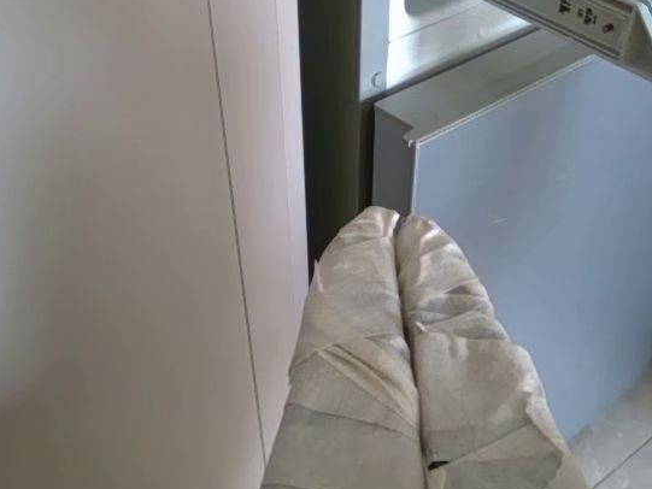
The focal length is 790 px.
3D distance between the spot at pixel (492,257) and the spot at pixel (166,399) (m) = 0.313
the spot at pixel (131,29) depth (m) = 0.453
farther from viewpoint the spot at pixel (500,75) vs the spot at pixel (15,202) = spot at pixel (500,75)
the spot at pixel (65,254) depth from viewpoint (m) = 0.509
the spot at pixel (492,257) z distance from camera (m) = 0.714
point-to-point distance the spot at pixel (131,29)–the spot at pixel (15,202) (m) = 0.122
